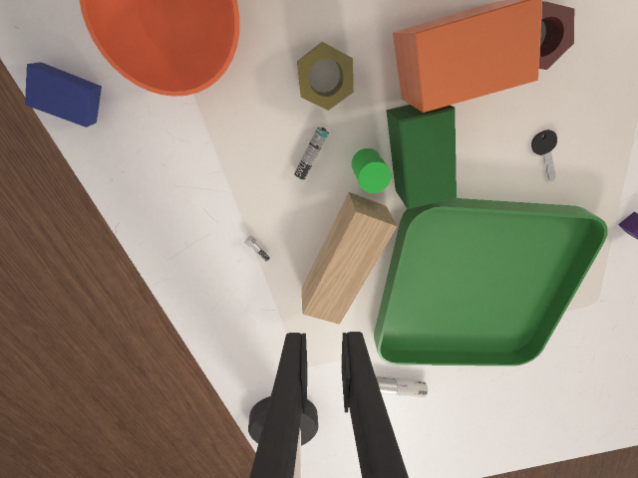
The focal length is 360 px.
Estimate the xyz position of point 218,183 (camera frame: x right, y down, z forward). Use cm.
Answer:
(-8.6, -4.8, 31.1)

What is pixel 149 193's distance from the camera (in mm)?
311

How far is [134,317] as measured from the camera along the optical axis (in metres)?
1.579

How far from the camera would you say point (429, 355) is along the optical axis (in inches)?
16.69

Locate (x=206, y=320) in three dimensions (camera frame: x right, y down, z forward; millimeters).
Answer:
(-120, 87, 386)

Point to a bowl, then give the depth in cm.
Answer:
(165, 41), 25.1 cm

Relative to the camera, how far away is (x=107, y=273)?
4.780 feet

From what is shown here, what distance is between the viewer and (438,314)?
0.400 m

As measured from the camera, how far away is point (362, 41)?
263 millimetres

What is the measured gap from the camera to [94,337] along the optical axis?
1621 millimetres

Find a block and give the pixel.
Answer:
[346,258]

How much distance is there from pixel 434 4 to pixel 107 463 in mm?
2720

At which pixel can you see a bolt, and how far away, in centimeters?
(254,245), 33.5 centimeters

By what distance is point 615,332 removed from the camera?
44.1 cm

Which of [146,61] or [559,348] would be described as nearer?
[146,61]

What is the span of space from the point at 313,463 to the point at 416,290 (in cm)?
34.4

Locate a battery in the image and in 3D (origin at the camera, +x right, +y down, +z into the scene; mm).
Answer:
(311, 152), at (-6, -70, 291)

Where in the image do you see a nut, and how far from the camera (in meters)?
(341,86), 0.259 meters

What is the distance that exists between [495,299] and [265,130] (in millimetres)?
301

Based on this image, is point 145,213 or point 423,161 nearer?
point 423,161

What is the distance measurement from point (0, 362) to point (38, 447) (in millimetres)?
676

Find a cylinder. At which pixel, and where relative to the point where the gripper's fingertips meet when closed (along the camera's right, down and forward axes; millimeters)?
(371, 170), offset (38, -93, 142)
